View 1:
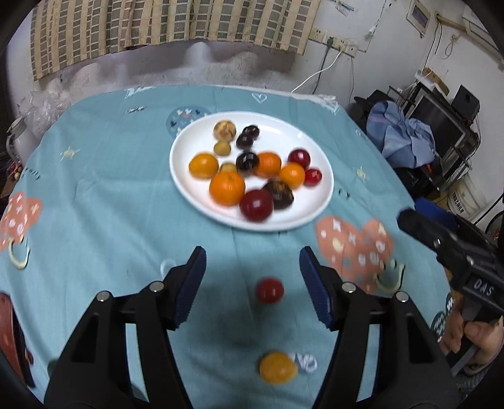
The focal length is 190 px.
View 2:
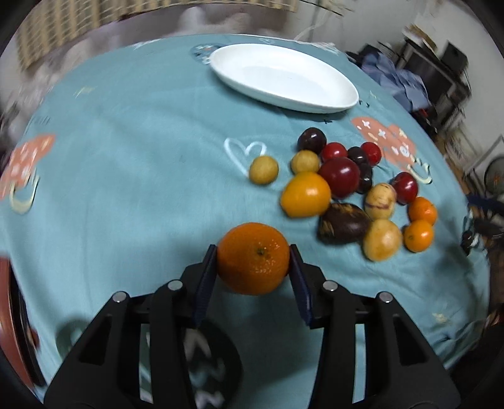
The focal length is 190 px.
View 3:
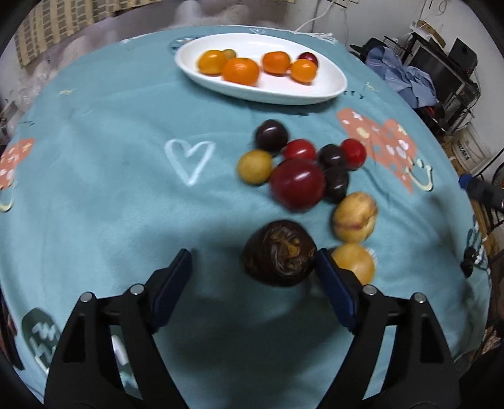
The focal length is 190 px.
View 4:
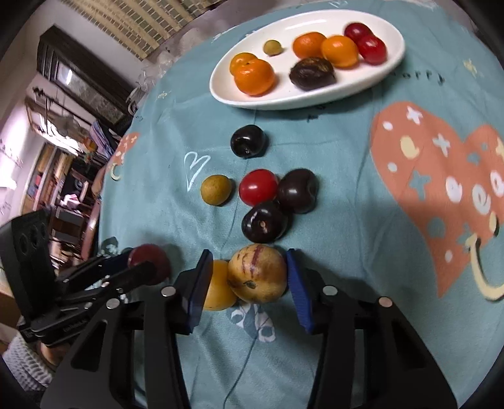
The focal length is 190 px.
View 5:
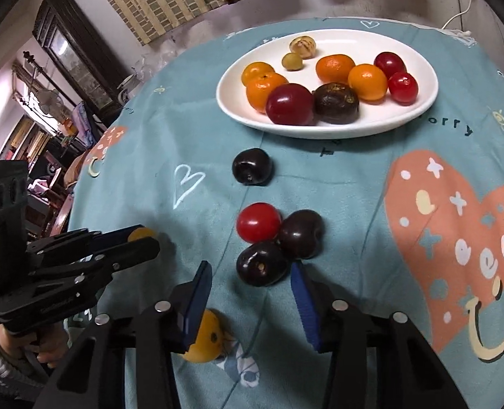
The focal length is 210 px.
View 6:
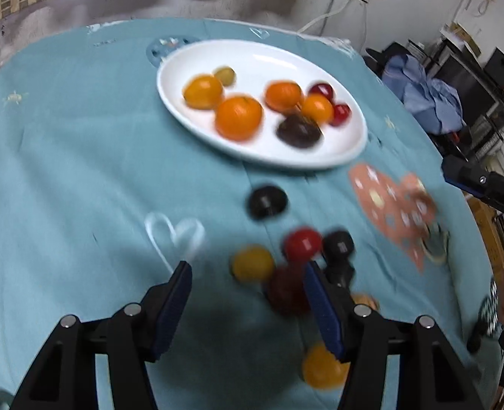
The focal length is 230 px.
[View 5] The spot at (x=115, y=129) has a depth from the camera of 15.6 inches.
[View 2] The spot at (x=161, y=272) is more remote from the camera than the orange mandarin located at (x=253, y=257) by 1.2 inches.
